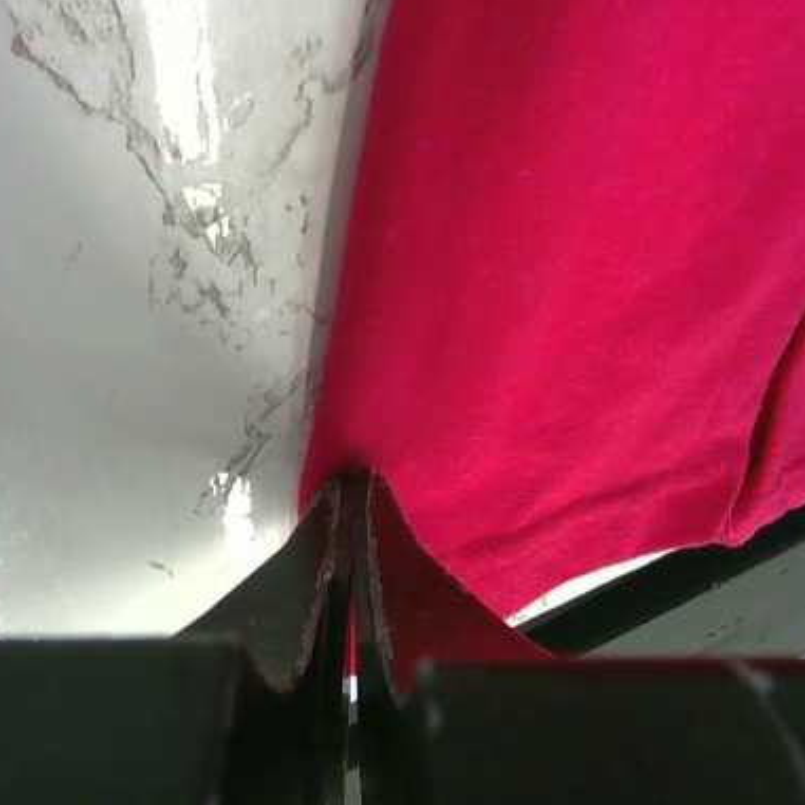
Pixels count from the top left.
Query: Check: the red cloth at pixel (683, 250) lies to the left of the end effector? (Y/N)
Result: N
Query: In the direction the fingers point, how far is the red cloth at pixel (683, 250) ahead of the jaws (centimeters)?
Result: 3.8 centimeters
